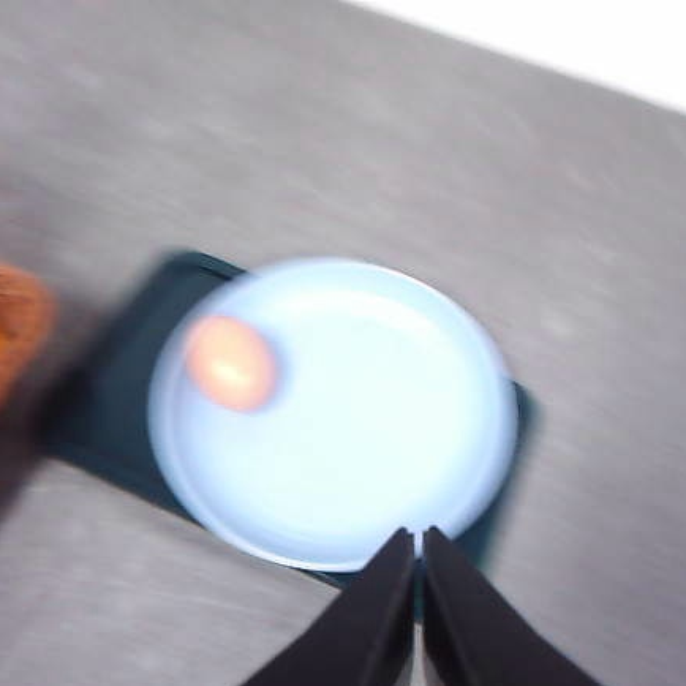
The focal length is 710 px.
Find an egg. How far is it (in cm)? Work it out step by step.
Position in the image: (231, 362)
Edges: (231, 318), (231, 408)
Apparent size = 408 − 318 = 90 px
Real size ≈ 5.2 cm
Depth = focal length × real size / apparent size = 710 × 5.2 / 90 = 41.0 cm
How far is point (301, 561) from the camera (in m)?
0.37
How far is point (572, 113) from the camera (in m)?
0.62
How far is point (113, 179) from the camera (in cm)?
51.4
